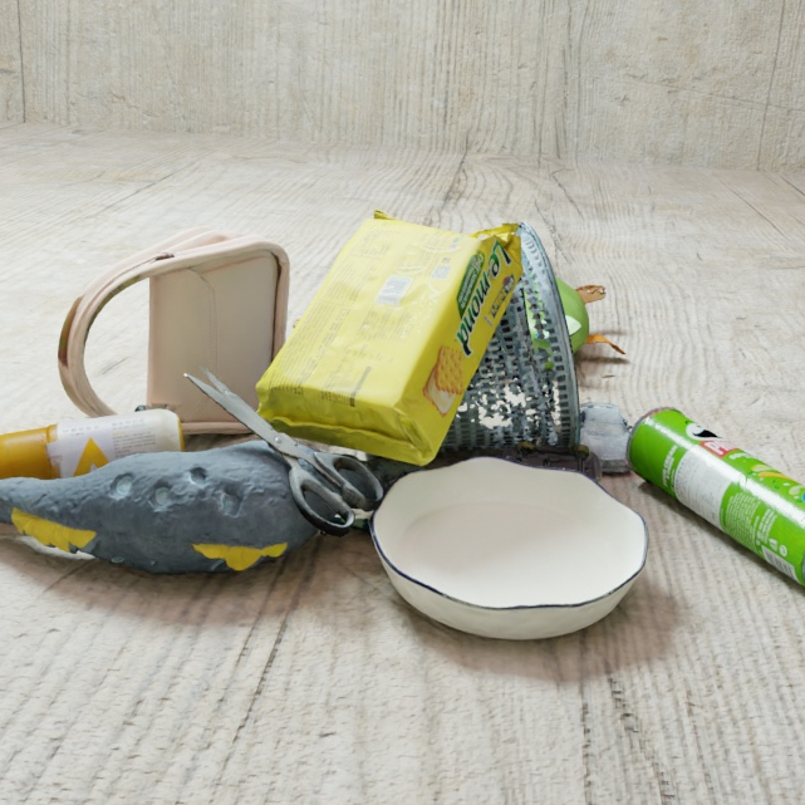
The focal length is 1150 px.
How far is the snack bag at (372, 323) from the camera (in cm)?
95.3
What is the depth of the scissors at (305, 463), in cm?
86.0
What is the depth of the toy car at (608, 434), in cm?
112.1
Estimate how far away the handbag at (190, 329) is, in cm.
106.0
